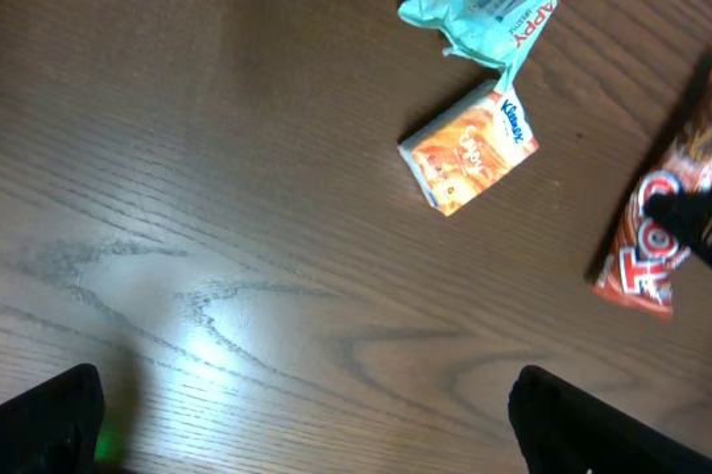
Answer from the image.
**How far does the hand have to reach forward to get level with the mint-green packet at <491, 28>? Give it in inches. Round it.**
7 in

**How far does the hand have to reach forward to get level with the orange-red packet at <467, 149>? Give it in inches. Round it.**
7 in

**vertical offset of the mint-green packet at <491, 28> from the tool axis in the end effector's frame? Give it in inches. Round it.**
3 in up

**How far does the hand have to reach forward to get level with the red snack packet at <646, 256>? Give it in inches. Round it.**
8 in

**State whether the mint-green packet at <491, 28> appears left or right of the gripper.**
right

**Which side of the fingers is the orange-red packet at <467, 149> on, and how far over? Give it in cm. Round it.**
10 cm right

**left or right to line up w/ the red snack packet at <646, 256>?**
right

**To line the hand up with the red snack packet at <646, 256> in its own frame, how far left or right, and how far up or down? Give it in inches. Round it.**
10 in right, 3 in down

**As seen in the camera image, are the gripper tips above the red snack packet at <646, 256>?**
no

